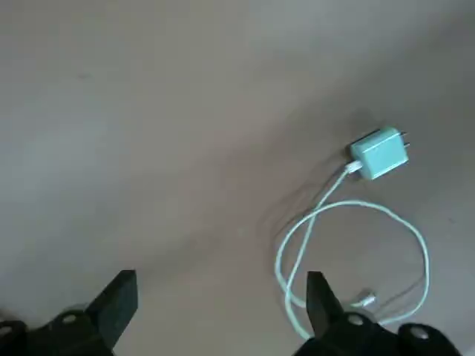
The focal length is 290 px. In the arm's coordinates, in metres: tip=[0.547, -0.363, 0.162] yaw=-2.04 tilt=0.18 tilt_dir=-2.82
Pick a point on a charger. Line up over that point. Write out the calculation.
Charger: pixel (381, 155)
Where the gripper would land: (214, 190)
Offset right in the picture: about 0.174 m
Offset up in the picture: about 0.039 m
Picture right, in the arm's axes = (cos(yaw), sin(yaw)) = (cos(-2.04), sin(-2.04)) = (-0.452, -0.892)
Picture up, in the arm's axes = (-sin(yaw), cos(yaw)) = (0.892, -0.452)
Move = offset right * picture right + offset up * picture up = 0.174 * (-0.452, -0.892) + 0.039 * (0.892, -0.452) = (-0.044, -0.173) m
Target = tip + move = (0.547, -0.363) + (-0.044, -0.173) = (0.503, -0.536) m
Distance to move = sqrt((-0.044)^2 + (-0.173)^2) = 0.179 m
Lined up already (within 0.02 m)? 0.179 >= 0.02, so no
